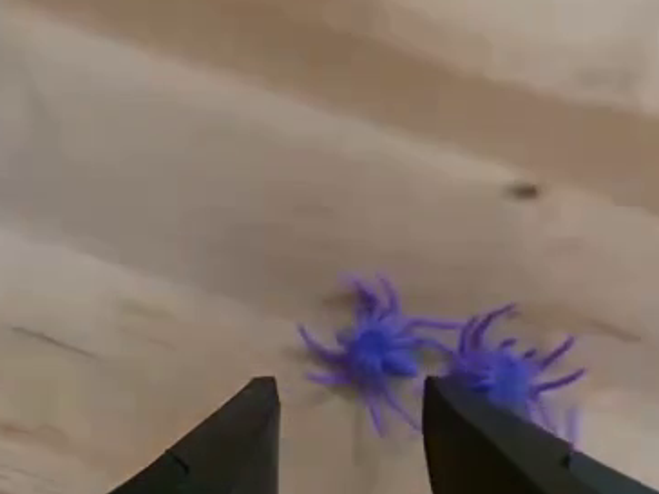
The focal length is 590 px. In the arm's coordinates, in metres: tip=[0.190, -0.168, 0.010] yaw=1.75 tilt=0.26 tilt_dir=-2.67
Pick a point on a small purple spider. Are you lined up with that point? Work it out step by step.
Small purple spider: at (379, 342)
Going straight down, the gripper lands at: (359, 370)
Gap right in the image ≈ 0.004 m
Gap up in the image ≈ 0.006 m
Image right, in the arm's axes = (cos(yaw), sin(yaw)) = (cos(1.75), sin(1.75)) = (-0.178, 0.984)
Image up, in the arm's axes = (-sin(yaw), cos(yaw)) = (-0.984, -0.178)
Move = gap right × image right + gap up × image up = 0.004 × (-0.178, 0.984) + 0.006 × (-0.984, -0.178) = (-0.007, 0.003) m
New position = tip + move = (0.190, -0.168) + (-0.007, 0.003) = (0.183, -0.165) m
Distance to move = √((-0.007)² + 0.003²) = 0.008 m
Lined up (within 0.02 m)? 0.008 < 0.02, so yes
